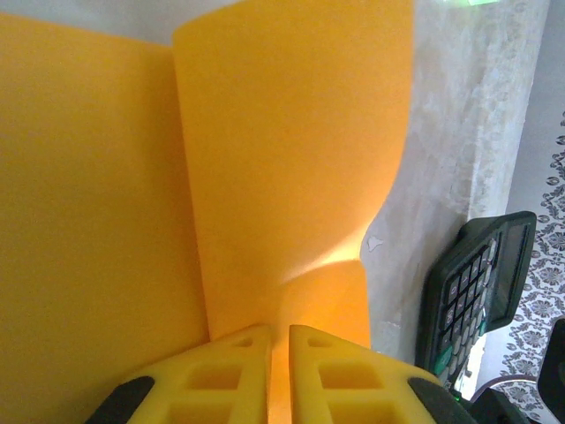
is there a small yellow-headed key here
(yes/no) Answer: No
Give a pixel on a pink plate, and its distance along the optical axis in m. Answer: No pink plate in this image
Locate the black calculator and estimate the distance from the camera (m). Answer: [477, 283], 0.259 meters
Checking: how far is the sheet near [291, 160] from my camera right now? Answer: 0.082 meters
